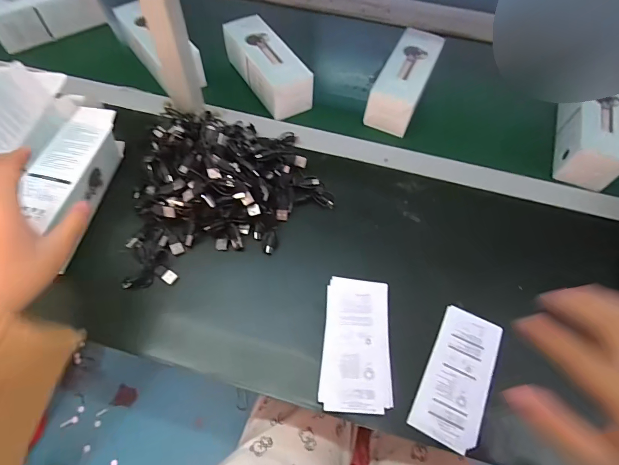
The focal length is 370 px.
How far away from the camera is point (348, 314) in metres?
0.38

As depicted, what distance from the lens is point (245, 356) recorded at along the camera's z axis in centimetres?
37.9

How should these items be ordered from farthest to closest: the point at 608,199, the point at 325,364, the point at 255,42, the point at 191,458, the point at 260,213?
the point at 191,458 → the point at 255,42 → the point at 608,199 → the point at 260,213 → the point at 325,364

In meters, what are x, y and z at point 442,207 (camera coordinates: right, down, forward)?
(0.162, -0.031, 0.450)

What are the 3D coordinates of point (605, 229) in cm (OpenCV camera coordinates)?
(35.4, -0.4, 44.2)

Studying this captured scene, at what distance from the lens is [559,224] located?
456 millimetres

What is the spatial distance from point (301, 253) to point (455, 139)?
41.6 centimetres

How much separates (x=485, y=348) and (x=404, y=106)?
30.9 centimetres

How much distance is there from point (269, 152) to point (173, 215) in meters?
0.14

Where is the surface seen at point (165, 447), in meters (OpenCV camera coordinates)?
(-0.379, 0.564, 0.973)

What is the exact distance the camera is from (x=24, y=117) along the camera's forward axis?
0.42 metres

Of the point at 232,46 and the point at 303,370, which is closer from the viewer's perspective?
the point at 303,370

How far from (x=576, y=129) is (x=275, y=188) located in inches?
15.05

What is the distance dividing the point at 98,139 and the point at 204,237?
16.4 cm

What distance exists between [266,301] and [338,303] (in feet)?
0.26

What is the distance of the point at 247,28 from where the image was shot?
21.78 inches

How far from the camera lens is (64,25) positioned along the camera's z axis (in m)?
0.62

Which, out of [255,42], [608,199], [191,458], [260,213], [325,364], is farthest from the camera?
[191,458]

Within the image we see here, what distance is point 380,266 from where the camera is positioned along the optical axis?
416 millimetres

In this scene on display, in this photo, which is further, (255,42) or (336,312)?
(255,42)

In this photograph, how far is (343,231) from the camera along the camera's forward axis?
434 millimetres

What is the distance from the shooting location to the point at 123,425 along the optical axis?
0.98 m

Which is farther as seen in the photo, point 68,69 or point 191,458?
point 191,458
